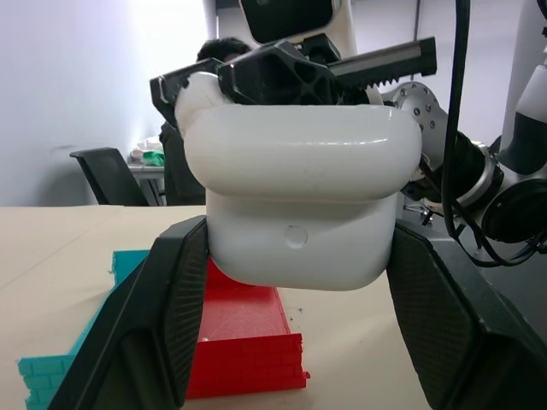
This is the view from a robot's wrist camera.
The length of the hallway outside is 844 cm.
Q1. Camera-wise, the surface at 329,269 or the surface at 422,181, which is closer?
A1. surface at 329,269

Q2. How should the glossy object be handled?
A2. Grip its sides gently so it doesn't slip

Q3. Estimate how far the white case near 299,189 lies from the surface at 251,81 in the physical scene. I need it in centimeters.
A3. 4.0

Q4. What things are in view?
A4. White rounded case, black gripper fingers, red tray, teal tray, table, chairs, robot arm, cables

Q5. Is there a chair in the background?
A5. Yes, there is a dark chair in the background.

Q6. Depth-wise, the surface at 24,285 or the white case near 299,189: which comes first?
A6. white case near 299,189

Q7. Work out how far the surface at 278,221 is from the surface at 335,267. I need it in centimeters.
A7. 1.9

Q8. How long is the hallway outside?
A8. The hallway outside is 844 cm long.

